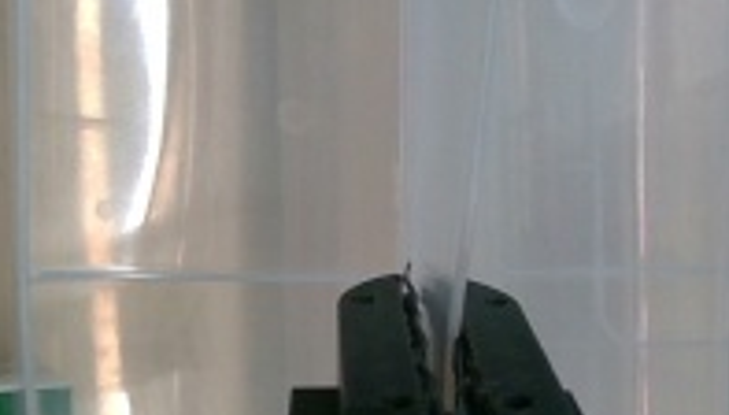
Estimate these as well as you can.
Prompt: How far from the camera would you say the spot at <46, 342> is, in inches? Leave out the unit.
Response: 10.1

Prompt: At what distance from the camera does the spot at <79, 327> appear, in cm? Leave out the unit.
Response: 26.3

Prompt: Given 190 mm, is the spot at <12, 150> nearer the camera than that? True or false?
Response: False.

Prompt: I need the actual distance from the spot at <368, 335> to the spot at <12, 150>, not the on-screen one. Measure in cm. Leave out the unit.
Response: 20.4

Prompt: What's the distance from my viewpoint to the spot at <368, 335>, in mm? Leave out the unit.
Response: 93

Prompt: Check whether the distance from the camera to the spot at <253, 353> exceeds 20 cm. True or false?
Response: True.

